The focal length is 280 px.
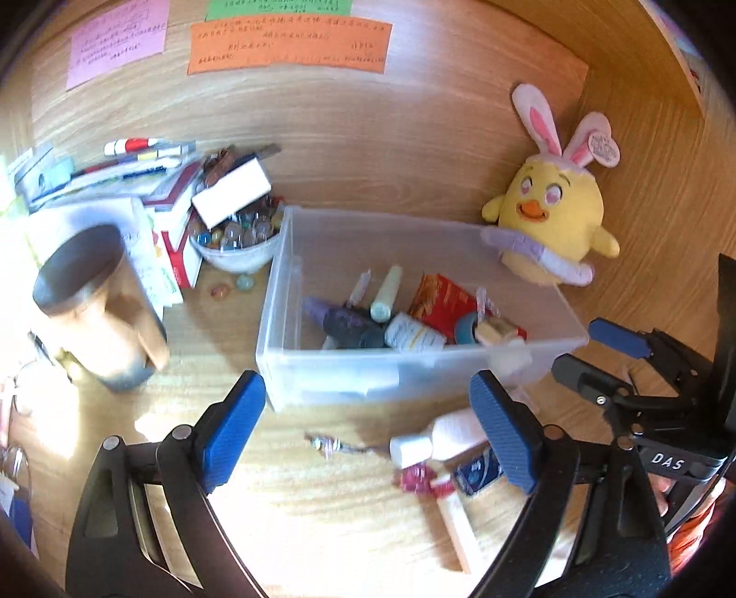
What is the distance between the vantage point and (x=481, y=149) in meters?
0.328

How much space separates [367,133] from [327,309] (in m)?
0.211

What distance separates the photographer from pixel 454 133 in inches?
12.03

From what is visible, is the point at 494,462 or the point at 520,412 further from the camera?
the point at 494,462

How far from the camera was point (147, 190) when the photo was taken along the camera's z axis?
0.480 feet

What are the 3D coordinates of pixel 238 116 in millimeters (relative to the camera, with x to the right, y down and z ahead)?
(-138, -193, 233)

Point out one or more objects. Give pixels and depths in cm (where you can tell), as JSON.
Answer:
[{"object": "dark lid", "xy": [77, 270]}, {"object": "wooden desk", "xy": [322, 506], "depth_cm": 14.8}]

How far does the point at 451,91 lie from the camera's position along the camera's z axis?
0.861 ft

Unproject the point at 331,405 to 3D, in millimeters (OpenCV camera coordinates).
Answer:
(-28, 82, 205)

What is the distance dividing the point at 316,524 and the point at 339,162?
35.0cm

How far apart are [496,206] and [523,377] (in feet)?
0.866

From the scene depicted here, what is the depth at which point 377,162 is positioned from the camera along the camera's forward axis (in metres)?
0.316

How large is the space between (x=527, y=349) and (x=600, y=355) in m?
0.226

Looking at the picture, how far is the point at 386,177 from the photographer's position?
33.4cm

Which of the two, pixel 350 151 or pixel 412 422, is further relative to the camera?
pixel 350 151

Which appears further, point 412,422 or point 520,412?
point 412,422

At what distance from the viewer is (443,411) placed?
213mm

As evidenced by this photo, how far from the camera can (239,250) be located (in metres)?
0.236
